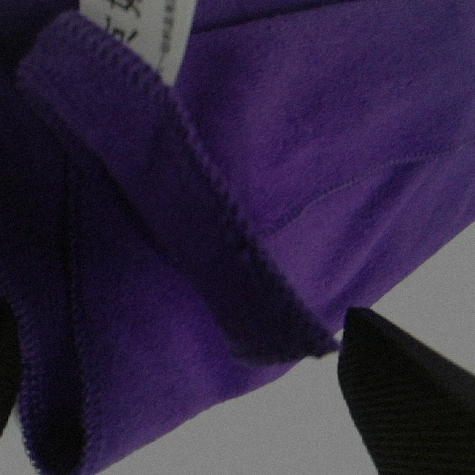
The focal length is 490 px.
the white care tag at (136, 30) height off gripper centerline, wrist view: Up: 2.8 in
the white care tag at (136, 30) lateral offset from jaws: Left: 0.4 in
